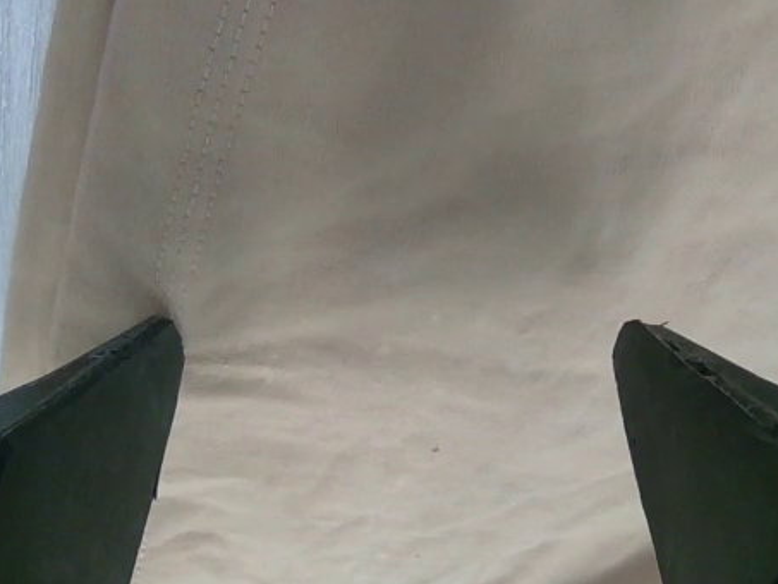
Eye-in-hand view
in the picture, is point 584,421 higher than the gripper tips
no

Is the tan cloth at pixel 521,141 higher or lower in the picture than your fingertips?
higher

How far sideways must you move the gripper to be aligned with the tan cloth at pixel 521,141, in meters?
right: 0.022 m

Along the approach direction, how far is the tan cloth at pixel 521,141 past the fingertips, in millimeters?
approx. 24 mm

